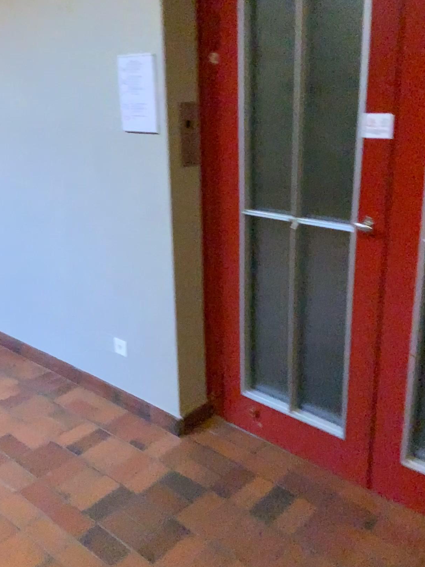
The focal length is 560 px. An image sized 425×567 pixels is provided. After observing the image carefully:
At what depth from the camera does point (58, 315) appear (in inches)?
125

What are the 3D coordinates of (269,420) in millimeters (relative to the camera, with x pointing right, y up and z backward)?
(261, -631, -2610)

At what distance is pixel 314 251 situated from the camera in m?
4.07

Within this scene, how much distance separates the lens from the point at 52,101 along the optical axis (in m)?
2.68

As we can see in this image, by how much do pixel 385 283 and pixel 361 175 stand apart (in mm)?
397

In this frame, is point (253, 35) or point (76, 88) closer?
point (76, 88)

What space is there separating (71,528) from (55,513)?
0.38 ft

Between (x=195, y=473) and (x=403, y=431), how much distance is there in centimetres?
88

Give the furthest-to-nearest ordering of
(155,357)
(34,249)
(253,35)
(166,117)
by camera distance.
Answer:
(34,249)
(253,35)
(155,357)
(166,117)

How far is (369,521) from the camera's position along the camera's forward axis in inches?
84.4

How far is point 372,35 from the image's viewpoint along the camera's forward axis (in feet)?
5.86

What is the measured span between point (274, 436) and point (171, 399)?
1.68ft

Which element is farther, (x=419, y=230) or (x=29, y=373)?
(x=29, y=373)

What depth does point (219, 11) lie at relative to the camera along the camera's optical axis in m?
2.19

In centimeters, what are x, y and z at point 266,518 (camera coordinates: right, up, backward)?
(21, -89, -217)

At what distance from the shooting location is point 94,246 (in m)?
2.77

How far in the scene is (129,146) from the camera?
241cm

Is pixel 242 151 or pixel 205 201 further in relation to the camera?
pixel 205 201

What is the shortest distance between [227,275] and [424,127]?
106 centimetres

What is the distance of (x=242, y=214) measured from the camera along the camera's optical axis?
2.43m

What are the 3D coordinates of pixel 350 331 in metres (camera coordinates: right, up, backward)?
(0.53, -0.18, -2.15)

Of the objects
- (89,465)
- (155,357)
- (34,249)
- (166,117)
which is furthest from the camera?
(34,249)

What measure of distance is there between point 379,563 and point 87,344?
178 cm
